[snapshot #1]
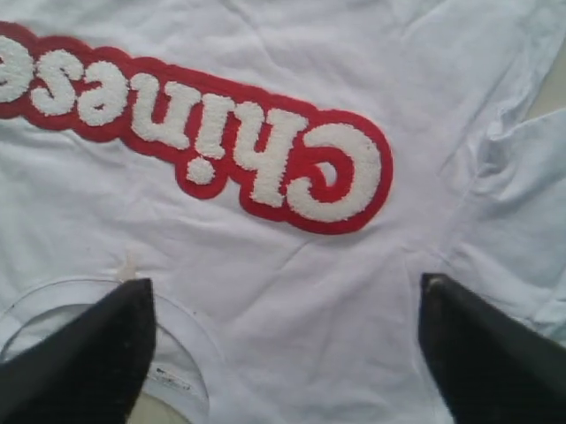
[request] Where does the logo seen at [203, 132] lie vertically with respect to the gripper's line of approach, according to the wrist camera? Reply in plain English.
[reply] Move 0.4 centimetres up.
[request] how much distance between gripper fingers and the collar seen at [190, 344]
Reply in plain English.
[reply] That's about 23.1 centimetres.
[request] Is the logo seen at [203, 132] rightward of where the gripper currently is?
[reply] no
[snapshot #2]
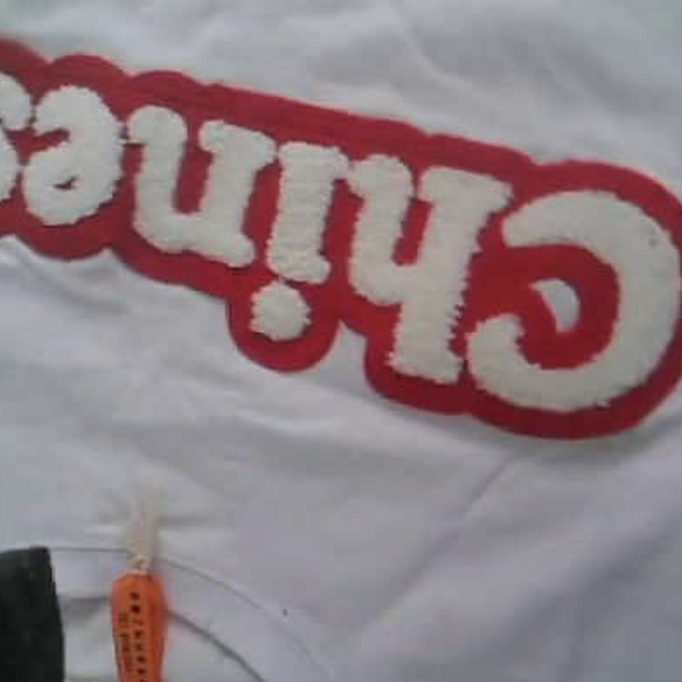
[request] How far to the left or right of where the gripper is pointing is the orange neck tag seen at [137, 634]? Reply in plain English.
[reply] Estimate: 8.3 centimetres to the left.
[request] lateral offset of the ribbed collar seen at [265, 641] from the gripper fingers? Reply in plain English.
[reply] 3.9 centimetres to the left, roughly.
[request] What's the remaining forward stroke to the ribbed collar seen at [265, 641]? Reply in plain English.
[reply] 14.8 centimetres.
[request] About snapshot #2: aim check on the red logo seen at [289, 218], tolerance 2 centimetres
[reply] no
